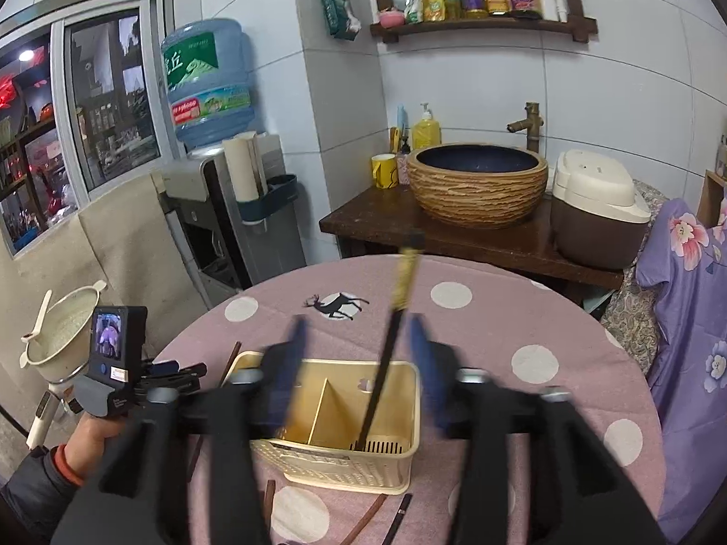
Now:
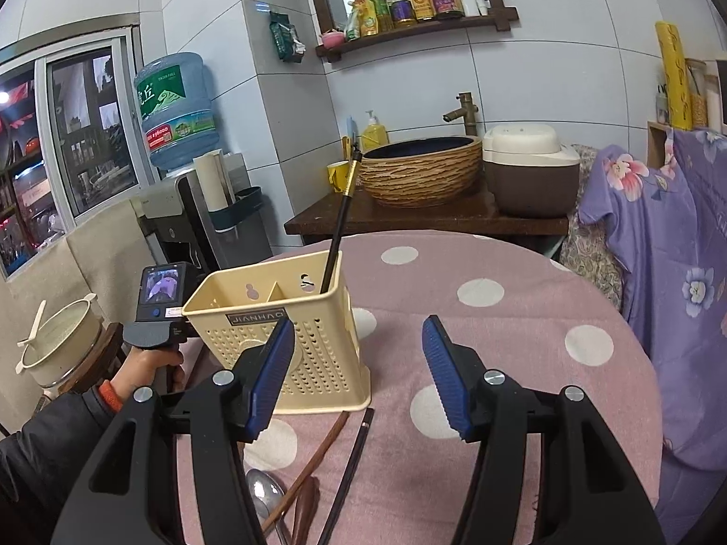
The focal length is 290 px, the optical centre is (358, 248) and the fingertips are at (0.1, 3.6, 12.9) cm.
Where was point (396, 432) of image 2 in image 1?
[431, 521]
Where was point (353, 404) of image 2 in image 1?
[392, 487]
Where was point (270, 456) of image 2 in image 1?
[299, 527]
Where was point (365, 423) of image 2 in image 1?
[402, 510]
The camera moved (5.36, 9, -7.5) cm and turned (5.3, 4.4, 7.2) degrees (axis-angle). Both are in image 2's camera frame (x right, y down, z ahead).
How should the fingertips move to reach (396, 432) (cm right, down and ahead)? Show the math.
In image 1: (431, 521)
Lens distortion: too large to triangulate
Estimated depth ≈ 23.1 cm
Right of the camera ≈ 3.5 cm
Down from the camera ≈ 17.3 cm
From the fingertips = (right, down, depth) - fingertips = (3.5, 17.3, 23.1) - (0.1, 3.6, 12.9) = (3.4, 13.7, 10.2) cm
If I closed now, would that point be between the fingertips? no
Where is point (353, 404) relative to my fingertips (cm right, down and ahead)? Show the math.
In image 1: (392, 487)
Lens distortion: too large to triangulate
Estimated depth ≈ 26.4 cm
Right of the camera ≈ -0.5 cm
Down from the camera ≈ 15.9 cm
From the fingertips = (right, down, depth) - fingertips = (-0.5, 15.9, 26.4) - (0.1, 3.6, 12.9) = (-0.6, 12.3, 13.5) cm
If I closed now, would that point be between the fingertips? no
